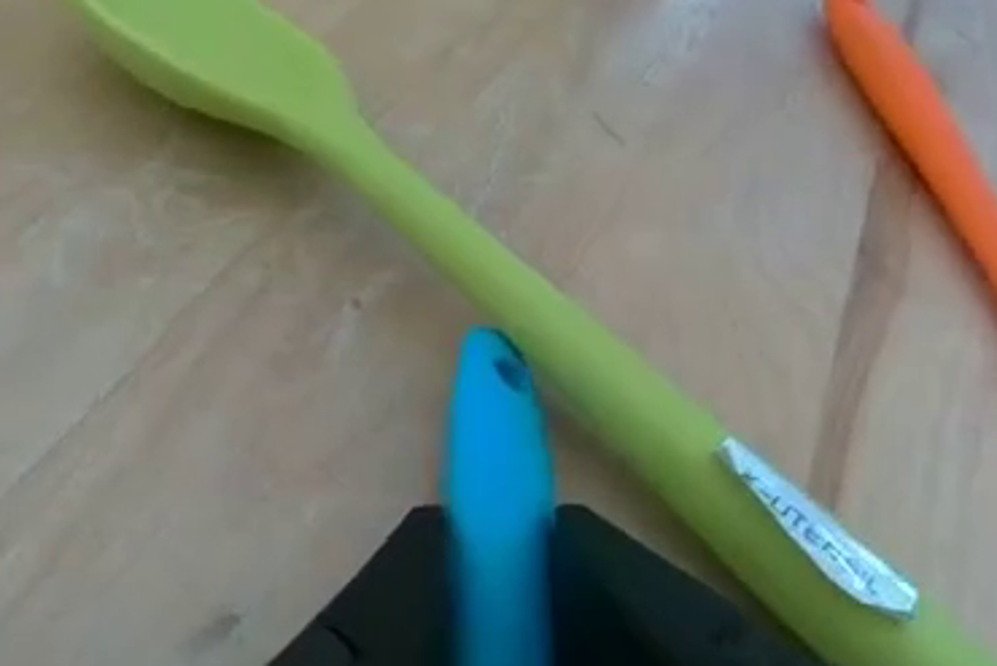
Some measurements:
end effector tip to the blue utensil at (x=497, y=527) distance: 0.012 m
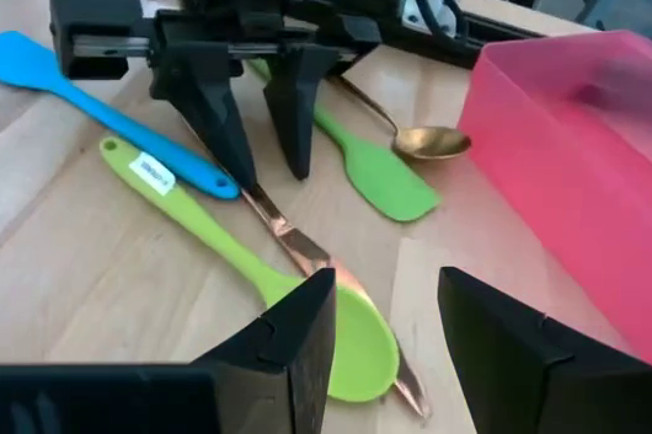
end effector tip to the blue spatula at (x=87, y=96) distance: 0.241 m
